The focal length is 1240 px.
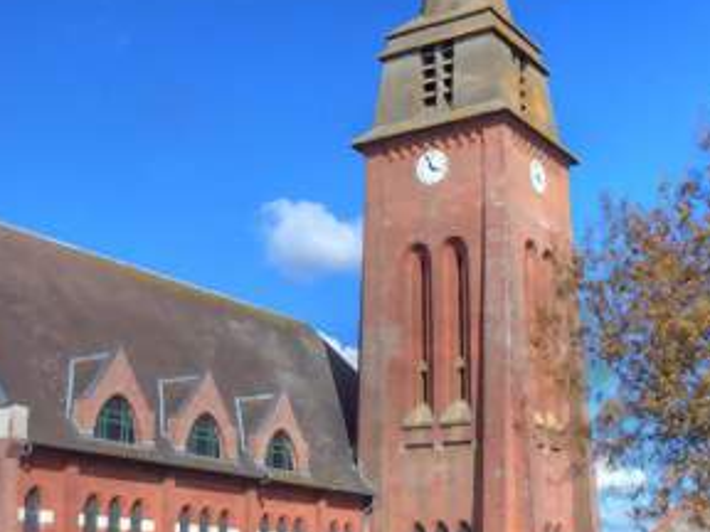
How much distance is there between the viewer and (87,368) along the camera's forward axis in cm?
4061

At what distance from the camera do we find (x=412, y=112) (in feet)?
178

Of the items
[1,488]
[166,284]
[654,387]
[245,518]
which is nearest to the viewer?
[654,387]

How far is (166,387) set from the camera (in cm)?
4401

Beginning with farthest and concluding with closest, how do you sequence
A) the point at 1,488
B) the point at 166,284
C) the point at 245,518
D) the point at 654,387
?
the point at 166,284, the point at 245,518, the point at 1,488, the point at 654,387

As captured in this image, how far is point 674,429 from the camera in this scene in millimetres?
17028

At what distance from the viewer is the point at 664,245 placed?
17797 millimetres

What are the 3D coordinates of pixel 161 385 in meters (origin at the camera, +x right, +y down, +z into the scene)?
(-6.93, 4.28, 43.95)

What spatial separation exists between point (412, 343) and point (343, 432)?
519cm

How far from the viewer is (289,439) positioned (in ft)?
155

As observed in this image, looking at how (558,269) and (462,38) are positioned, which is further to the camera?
(462,38)

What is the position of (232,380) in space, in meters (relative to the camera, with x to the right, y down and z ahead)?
(-4.85, 4.55, 48.87)

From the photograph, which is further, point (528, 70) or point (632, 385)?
point (528, 70)

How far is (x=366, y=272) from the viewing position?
2131 inches

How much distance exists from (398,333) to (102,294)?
12849mm

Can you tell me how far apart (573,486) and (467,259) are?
10372 mm

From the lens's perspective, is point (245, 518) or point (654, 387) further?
point (245, 518)

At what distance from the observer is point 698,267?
1738cm

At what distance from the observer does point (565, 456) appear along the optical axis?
51050 millimetres

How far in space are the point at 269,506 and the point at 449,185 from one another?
15605 millimetres

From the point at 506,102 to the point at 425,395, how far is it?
41.0 feet

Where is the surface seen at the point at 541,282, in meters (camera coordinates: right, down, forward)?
(7.68, 0.67, 51.60)

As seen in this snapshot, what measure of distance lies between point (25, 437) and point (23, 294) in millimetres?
8367
